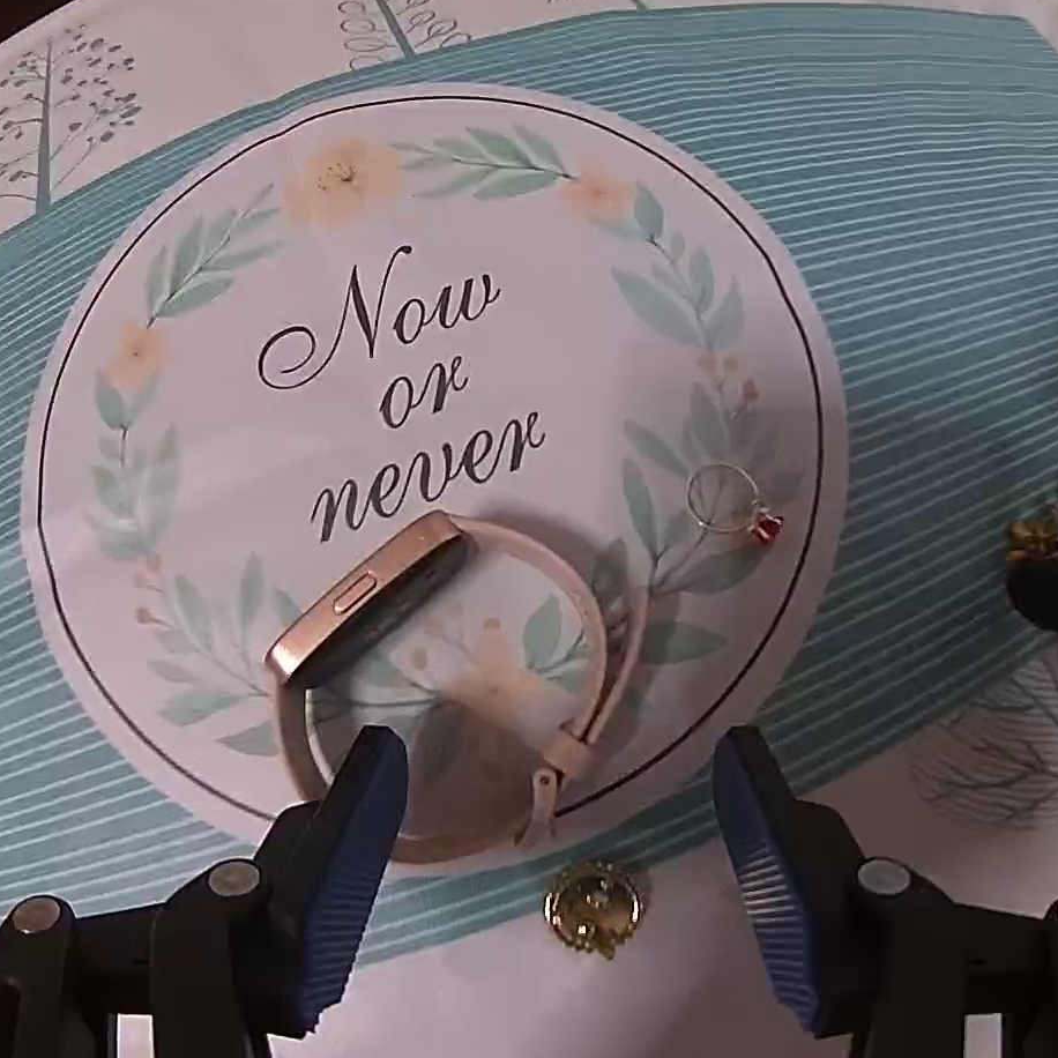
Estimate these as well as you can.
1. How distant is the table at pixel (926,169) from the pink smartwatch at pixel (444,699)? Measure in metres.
about 0.208m
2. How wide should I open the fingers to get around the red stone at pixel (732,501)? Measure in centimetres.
about 2.1cm
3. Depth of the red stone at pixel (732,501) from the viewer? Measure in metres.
about 0.150m
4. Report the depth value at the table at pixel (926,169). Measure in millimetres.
about 180mm
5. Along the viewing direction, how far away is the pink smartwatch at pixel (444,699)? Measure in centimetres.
about 13.8cm
